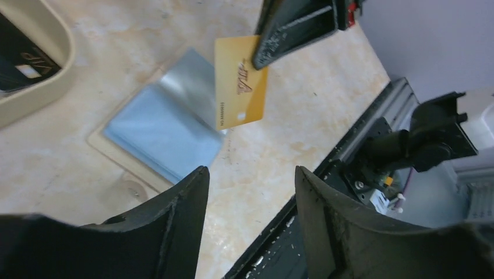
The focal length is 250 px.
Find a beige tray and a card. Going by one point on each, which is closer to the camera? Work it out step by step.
Beige tray: at (30, 14), depth ≈ 19.6 cm
Card: at (240, 81), depth ≈ 22.2 cm
Comparison: 19.6 < 22.2
Closer: beige tray
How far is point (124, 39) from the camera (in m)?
0.252
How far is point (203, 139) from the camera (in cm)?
26.9
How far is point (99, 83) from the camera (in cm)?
22.8
